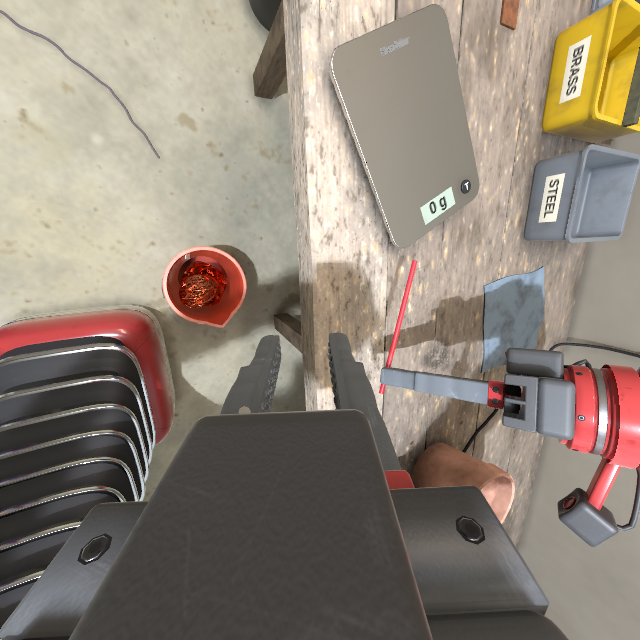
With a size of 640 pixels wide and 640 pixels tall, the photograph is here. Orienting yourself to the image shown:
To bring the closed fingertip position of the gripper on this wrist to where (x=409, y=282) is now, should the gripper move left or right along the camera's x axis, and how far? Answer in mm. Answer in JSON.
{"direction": "right", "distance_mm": 107}

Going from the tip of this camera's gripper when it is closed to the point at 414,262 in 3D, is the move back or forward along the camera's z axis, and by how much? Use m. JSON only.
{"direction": "forward", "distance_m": 0.129}

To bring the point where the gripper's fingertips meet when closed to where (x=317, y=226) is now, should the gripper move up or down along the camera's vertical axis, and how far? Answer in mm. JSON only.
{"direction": "up", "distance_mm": 126}

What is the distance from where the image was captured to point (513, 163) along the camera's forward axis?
433 millimetres

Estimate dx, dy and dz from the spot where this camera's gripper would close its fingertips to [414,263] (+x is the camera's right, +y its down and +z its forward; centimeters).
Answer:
(11.3, -7.8, 12.9)

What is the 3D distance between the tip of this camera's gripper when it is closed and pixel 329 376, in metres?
0.218

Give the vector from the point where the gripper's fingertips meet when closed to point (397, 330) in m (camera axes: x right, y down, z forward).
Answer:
(0.094, -0.005, 0.129)

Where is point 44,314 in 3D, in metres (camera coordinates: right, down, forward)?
(-0.905, -0.018, 0.891)

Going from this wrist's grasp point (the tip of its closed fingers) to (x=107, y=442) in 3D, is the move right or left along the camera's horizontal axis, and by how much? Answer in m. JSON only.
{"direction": "left", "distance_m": 0.502}

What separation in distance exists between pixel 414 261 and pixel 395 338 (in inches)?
3.42

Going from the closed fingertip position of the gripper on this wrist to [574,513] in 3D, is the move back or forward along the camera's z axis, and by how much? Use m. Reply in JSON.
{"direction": "forward", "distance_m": 0.030}

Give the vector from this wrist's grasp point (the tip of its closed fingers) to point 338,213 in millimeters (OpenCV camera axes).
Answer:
(32, -144, 157)

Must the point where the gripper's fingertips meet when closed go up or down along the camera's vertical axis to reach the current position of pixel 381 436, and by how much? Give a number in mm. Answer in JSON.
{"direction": "down", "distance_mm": 20}

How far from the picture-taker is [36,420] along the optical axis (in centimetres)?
65.1

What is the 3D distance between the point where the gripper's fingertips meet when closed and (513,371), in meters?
0.178

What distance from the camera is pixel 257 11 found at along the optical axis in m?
0.962

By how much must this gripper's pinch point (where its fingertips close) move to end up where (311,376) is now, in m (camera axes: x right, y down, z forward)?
(-0.003, 0.064, 0.218)

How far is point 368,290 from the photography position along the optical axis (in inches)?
14.56
